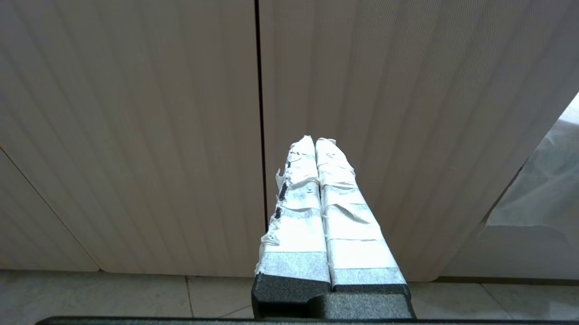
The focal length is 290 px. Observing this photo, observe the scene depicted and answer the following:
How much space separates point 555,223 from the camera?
562 millimetres

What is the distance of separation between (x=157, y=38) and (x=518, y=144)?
50.6 centimetres

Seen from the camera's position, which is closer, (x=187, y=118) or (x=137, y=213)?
(x=187, y=118)

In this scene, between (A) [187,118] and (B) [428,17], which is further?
(A) [187,118]

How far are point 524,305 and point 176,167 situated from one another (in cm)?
86.6

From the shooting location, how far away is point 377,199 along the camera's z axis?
51.0 cm

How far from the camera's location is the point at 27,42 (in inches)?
12.99

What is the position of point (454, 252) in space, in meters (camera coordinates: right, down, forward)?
(0.353, 0.186, 0.626)

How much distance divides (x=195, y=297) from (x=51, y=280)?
1.204ft

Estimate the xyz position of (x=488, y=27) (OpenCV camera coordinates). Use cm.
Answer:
(21.7, -15.1, 31.8)

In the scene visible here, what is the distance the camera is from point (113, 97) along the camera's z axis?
0.375 metres

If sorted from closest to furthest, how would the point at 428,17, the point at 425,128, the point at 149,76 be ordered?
the point at 428,17
the point at 149,76
the point at 425,128

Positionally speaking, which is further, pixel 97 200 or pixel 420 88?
pixel 97 200

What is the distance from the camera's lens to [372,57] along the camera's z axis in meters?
0.340

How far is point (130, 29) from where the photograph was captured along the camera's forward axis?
32.0 centimetres

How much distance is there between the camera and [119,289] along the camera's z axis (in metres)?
0.708

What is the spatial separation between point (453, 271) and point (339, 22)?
645 mm

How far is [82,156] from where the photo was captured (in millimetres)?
443

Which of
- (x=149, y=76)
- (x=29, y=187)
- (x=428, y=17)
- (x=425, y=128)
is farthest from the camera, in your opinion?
(x=29, y=187)

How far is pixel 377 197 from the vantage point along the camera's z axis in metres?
0.505

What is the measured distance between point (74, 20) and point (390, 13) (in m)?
0.337

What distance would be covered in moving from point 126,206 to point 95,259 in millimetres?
236

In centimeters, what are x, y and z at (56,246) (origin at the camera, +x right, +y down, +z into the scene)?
(-49.6, 17.3, 62.3)
